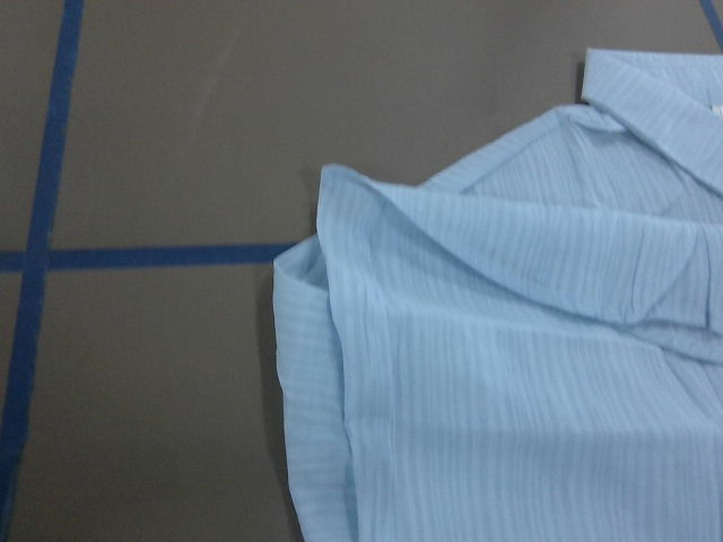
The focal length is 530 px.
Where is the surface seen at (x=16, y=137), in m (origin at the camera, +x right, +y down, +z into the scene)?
(-0.161, -0.064, 0.244)

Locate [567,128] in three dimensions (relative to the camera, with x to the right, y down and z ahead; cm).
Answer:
(11.3, -8.0, 28.9)

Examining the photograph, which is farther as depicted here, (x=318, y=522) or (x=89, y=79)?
(x=89, y=79)

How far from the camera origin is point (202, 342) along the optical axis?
22.3cm

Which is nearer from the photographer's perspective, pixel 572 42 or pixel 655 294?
pixel 655 294

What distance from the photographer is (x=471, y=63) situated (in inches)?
11.90

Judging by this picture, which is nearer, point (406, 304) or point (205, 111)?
point (406, 304)

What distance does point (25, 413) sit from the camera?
203mm

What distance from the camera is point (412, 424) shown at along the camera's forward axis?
212mm

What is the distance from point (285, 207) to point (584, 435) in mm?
166

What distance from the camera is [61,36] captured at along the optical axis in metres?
0.268

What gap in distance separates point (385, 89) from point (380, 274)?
11.3 centimetres

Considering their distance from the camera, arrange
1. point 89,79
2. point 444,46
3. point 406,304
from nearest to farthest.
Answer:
1. point 406,304
2. point 89,79
3. point 444,46

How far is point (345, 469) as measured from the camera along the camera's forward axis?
8.08 inches

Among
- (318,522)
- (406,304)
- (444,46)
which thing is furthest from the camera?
(444,46)

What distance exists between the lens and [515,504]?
210 mm

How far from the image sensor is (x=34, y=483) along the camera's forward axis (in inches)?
7.68

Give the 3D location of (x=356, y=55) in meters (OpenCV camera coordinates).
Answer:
(-0.003, -0.121, 0.292)

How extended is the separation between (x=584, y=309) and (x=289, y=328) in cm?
13.7

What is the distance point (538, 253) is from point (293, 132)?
0.443 ft

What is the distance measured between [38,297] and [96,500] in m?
0.087

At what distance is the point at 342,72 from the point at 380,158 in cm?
5.7

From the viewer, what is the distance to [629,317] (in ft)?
0.809
